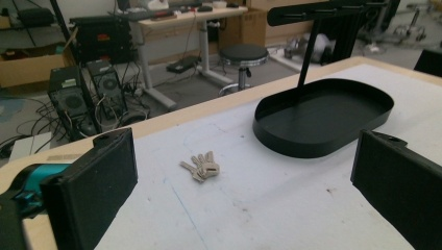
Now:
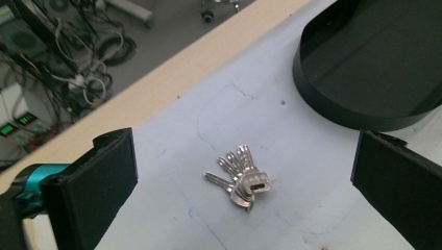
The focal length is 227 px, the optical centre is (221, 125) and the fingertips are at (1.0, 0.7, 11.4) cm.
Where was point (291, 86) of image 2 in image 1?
[250, 130]
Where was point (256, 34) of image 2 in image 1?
[239, 105]
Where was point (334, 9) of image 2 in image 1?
[285, 96]
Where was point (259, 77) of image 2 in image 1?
[231, 122]
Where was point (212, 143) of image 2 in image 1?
[190, 148]
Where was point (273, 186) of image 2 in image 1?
[222, 175]
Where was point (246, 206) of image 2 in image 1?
[200, 180]
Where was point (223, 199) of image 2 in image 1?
[188, 176]
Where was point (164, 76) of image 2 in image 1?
[172, 116]
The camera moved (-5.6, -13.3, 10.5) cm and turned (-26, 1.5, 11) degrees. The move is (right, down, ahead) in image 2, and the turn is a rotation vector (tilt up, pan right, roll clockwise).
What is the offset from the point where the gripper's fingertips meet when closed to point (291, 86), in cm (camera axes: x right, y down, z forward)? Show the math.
In image 1: (250, 130)
Lens distortion: small
With the camera's turn undone = (250, 130) rotated by (26, -1.5, -11) degrees = (236, 15)
Disparity in y = 15 - 86 = -71 px
Pixels from centre = 15 - 125 = -110 px
Depth = (focal length × move down - pixels from centre × move ahead) / disparity = (227 × (-13.3) - (-110) × 10.5) / (-71) = (-3019.1 - (-1155)) / (-71) = -1864.1 / (-71) = 26.3 cm
Right of the camera = (x - centre x) × depth / focal length = (291 - 221) × 26.3 / 227 = 8.1 cm
Down from the camera = (y - centre y) × depth / focal length = (86 - 125) × 26.3 / 227 = -4.5 cm
From the fingertips = (right, down, depth) - fingertips = (8.1, -4.5, 26.3) - (1.0, 0.7, 11.4) = (7.1, -5.2, 14.9) cm
Between the fingers? no
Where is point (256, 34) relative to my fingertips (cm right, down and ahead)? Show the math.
In image 1: (239, 105)
Lens distortion: small
With the camera's turn undone = (239, 105) rotated by (26, -1.5, -11) degrees = (219, -14)
Disparity in y = -14 - 34 = -48 px
Pixels from centre = -14 - 125 = -139 px
Depth = (focal length × move down - pixels from centre × move ahead) / disparity = (227 × (-13.3) - (-139) × 10.5) / (-48) = (-3019.1 - (-1459.5)) / (-48) = -1559.6 / (-48) = 32.5 cm
Right of the camera ≈ 5.2 cm
Down from the camera ≈ -13.0 cm
From the fingertips = (right, down, depth) - fingertips = (5.2, -13.0, 32.5) - (1.0, 0.7, 11.4) = (4.2, -13.7, 21.1) cm
Between the fingers? no
